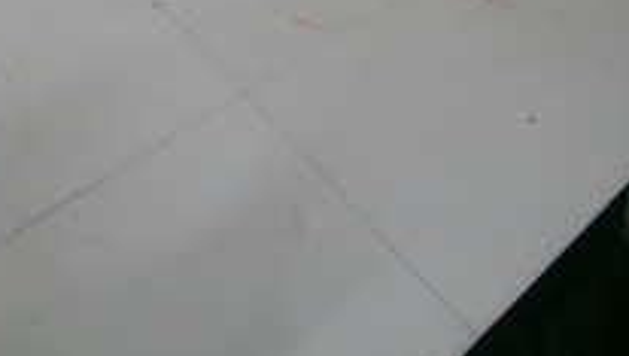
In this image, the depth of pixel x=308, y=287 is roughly 0.20 m.
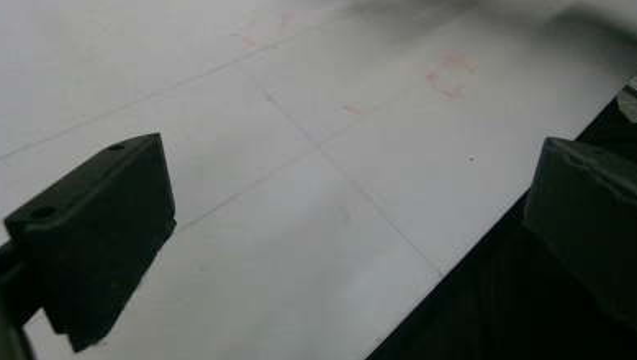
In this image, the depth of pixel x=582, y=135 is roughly 0.27 m.
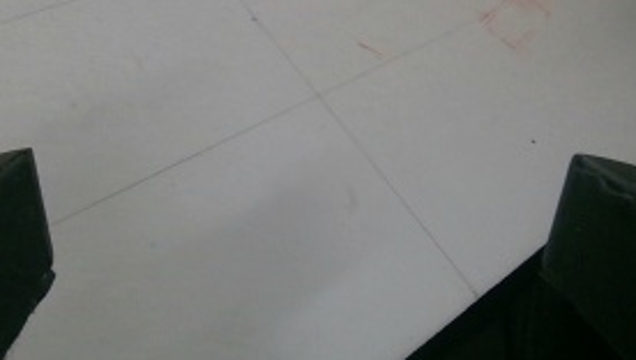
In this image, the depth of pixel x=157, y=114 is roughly 0.20 m.
